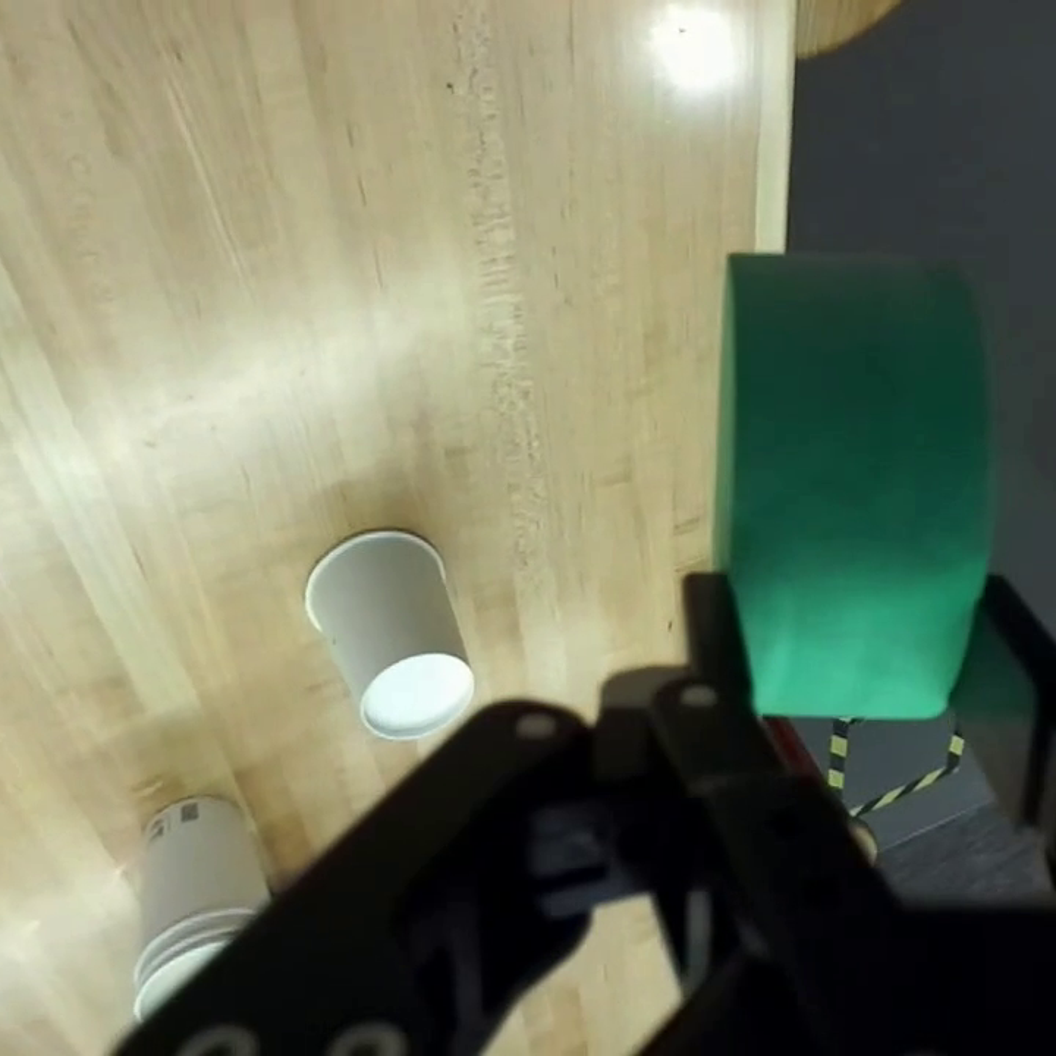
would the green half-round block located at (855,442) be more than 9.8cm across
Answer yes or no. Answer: no
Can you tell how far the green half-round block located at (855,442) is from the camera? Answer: The depth is 15.3cm.
